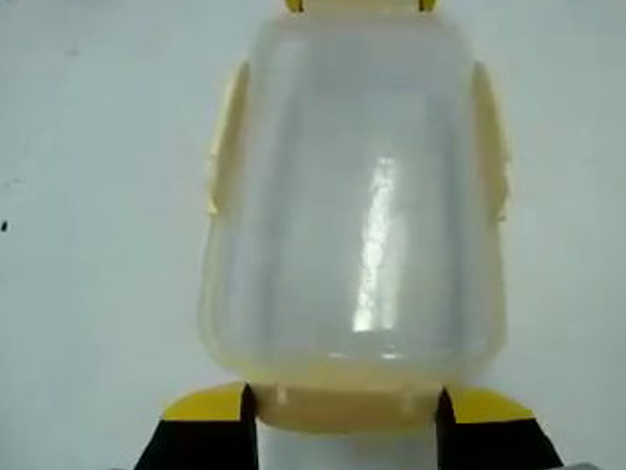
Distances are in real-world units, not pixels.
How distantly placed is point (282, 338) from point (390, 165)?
11.4cm

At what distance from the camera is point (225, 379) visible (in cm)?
19.7

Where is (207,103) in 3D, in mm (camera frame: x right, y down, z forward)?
(-79, -95, 261)

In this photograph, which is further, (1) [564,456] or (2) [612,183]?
(2) [612,183]

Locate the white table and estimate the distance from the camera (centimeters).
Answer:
(51, 226), 25.6 centimeters

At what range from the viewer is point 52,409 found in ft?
0.683

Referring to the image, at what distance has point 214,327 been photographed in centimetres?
20.7

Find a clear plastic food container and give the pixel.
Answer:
(356,208)

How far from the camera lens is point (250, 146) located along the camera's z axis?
237 mm

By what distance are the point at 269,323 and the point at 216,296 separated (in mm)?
38

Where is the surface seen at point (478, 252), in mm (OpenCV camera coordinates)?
(88, 10, 192)

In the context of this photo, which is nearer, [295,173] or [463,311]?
[463,311]

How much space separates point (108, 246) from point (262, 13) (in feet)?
0.736

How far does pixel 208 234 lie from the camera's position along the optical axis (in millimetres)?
226

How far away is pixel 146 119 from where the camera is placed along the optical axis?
0.269 metres

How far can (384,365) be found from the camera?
178mm

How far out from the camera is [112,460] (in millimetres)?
191

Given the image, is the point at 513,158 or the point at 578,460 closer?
the point at 578,460
